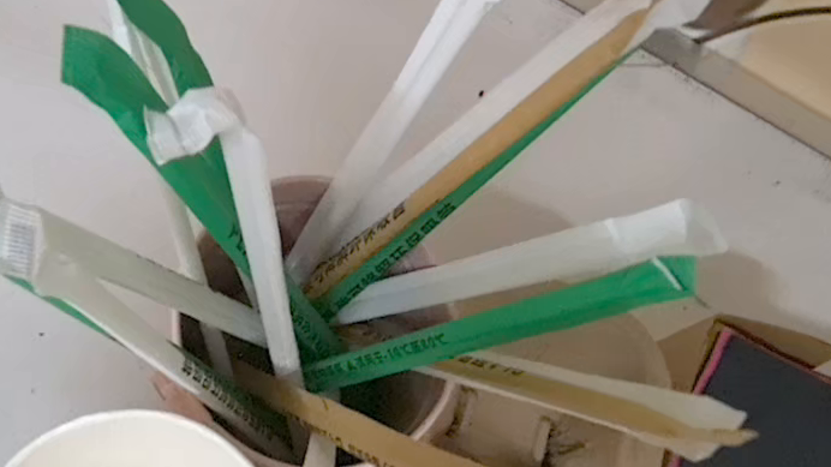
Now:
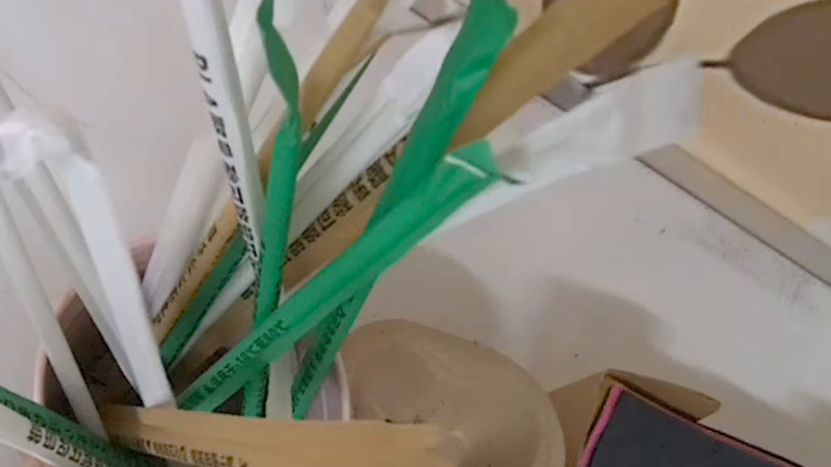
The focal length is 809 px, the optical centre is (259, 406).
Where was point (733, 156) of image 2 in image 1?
out of view
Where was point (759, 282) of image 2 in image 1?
out of view
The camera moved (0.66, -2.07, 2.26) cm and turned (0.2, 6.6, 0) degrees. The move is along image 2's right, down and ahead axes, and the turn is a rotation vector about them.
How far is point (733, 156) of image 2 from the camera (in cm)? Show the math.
Match in image 1: out of view, so can't triangulate
Depth ≈ 44.8 cm
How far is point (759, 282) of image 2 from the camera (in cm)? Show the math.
Match in image 1: out of view, so can't triangulate
Depth ≈ 44.2 cm
